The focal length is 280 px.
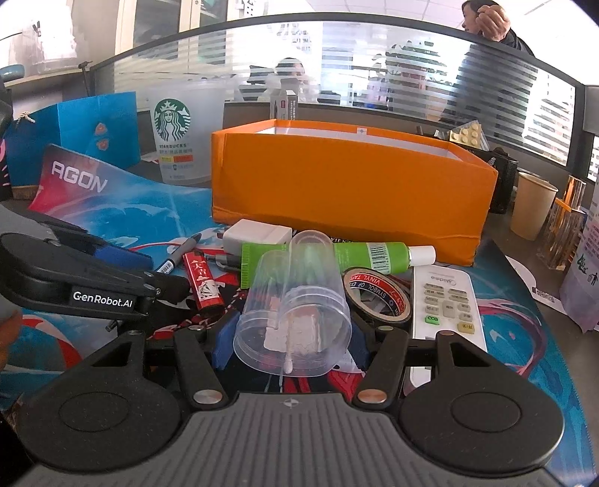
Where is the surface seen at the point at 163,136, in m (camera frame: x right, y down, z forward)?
(-0.207, -0.186, 0.401)

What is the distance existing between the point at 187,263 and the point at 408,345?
0.189 metres

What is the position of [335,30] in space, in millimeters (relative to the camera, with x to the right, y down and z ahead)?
(97, -456, 448)

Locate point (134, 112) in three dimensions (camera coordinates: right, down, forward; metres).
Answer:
(-0.382, -0.339, 0.557)

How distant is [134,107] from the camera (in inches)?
21.62

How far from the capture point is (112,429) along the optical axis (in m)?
0.039

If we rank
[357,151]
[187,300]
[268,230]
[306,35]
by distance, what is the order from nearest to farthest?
[187,300]
[357,151]
[268,230]
[306,35]

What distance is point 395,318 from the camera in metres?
0.167

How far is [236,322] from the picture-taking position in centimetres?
11.8

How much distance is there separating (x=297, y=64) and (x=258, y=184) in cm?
41.7

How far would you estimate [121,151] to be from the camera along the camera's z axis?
551 mm

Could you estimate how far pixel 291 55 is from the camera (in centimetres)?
50.5

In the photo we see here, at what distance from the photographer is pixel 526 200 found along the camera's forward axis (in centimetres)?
30.6

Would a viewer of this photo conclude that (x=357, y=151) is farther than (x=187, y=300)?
Yes

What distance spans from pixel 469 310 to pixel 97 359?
0.702 ft

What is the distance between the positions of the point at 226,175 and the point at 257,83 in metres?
0.416

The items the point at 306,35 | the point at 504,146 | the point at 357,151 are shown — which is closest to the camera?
the point at 357,151

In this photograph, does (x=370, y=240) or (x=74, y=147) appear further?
(x=74, y=147)

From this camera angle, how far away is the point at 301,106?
55.1 centimetres

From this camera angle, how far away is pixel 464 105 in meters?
0.430

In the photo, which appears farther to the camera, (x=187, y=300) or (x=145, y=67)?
(x=145, y=67)

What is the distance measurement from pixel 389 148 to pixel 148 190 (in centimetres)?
37.7

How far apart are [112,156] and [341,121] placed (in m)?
0.516
